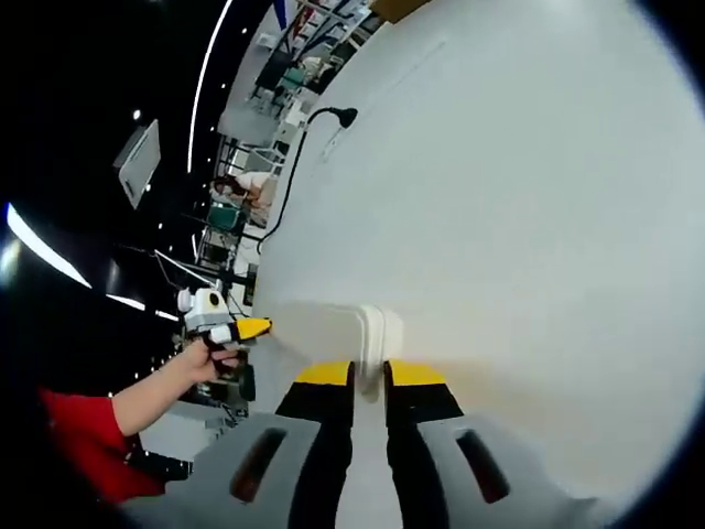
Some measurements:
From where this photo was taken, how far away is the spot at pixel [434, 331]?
Close to 12.8cm.
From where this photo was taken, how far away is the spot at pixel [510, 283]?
Close to 9.8cm.
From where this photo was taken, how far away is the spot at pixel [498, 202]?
Close to 11.3cm.
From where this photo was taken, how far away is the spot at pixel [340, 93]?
Close to 50.2cm.
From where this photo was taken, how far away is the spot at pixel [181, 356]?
Close to 26.4cm.
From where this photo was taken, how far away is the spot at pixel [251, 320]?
Close to 27.9cm.
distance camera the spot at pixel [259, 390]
Its depth is about 41.6cm.
